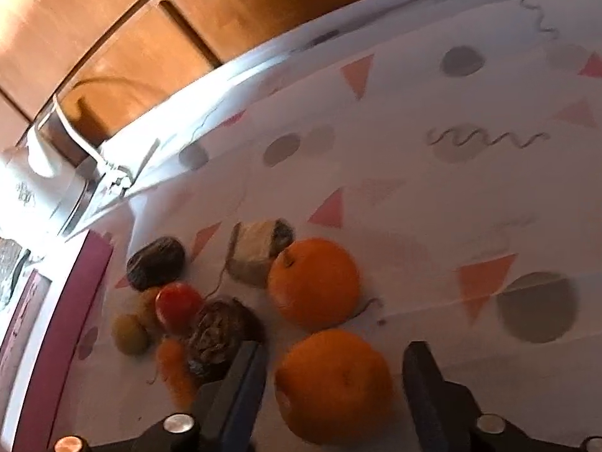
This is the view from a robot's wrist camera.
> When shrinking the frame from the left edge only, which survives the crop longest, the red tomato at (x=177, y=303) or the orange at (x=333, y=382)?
The orange.
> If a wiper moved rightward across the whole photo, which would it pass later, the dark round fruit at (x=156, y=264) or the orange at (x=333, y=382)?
The orange.
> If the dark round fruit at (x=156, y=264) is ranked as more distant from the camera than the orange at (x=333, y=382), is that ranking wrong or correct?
Correct.
